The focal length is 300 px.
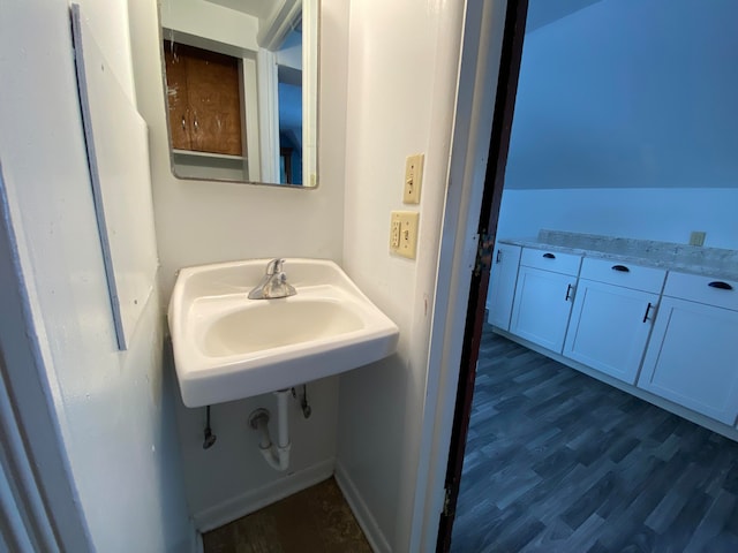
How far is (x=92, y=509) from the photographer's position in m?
0.28

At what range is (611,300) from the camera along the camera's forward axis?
6.42 ft

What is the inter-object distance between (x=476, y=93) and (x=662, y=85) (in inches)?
66.7

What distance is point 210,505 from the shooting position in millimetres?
1097

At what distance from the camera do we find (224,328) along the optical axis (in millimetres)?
847

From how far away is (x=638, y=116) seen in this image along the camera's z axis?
68.4 inches

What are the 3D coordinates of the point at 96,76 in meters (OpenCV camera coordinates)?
(-0.35, -0.25, 0.38)

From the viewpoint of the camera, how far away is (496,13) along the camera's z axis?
578 millimetres

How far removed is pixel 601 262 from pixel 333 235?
187 cm

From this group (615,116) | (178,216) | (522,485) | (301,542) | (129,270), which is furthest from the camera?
(615,116)

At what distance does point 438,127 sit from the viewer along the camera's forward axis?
633mm

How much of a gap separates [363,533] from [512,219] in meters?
2.99

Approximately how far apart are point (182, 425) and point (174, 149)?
0.86 metres

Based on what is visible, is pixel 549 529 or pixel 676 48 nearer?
pixel 549 529

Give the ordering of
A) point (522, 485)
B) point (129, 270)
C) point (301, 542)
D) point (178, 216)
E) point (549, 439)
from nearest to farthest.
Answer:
point (129, 270), point (178, 216), point (301, 542), point (522, 485), point (549, 439)

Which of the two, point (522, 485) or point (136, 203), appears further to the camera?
point (522, 485)

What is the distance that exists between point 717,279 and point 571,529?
145 cm

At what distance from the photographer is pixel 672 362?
1.72 meters

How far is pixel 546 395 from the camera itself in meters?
1.89

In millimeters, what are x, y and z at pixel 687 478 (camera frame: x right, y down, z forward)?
(1419, 900, 1341)

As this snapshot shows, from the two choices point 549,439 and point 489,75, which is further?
point 549,439

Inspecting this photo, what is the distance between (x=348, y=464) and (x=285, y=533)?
0.31 meters

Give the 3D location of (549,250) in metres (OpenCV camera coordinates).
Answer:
(1.35, -0.19, 2.25)
